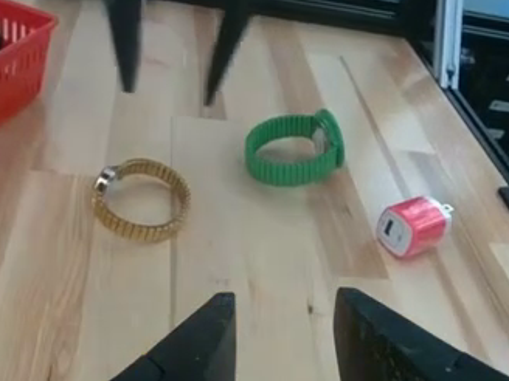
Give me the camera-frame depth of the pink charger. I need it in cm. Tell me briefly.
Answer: The depth is 30.7 cm.
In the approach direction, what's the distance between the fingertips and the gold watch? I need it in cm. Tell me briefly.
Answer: Still 17.2 cm.
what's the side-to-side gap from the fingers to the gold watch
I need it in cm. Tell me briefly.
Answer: Looks like 6.5 cm left.
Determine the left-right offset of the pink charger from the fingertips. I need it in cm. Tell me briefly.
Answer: It's 9.4 cm right.
